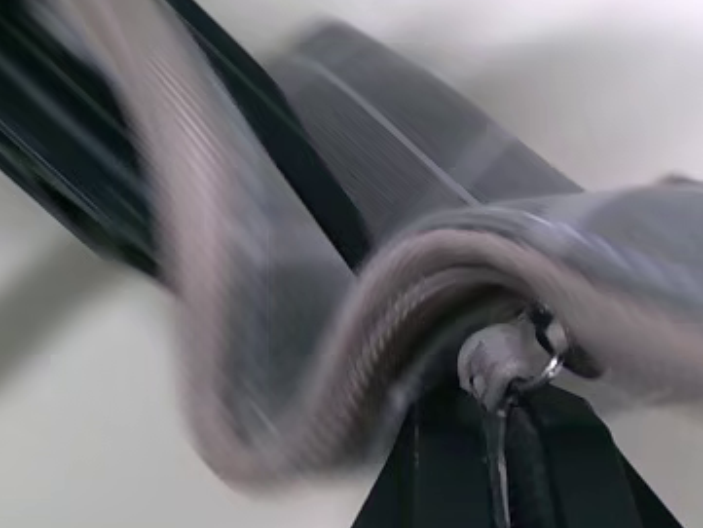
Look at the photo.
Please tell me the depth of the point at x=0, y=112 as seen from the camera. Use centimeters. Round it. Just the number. 11
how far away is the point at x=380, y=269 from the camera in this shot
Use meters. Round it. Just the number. 0.08
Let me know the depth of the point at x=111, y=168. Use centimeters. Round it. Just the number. 10
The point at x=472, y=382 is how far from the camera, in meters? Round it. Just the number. 0.07
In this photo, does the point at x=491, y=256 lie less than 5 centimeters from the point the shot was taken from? Nope.
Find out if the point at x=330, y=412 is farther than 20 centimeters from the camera Nope.
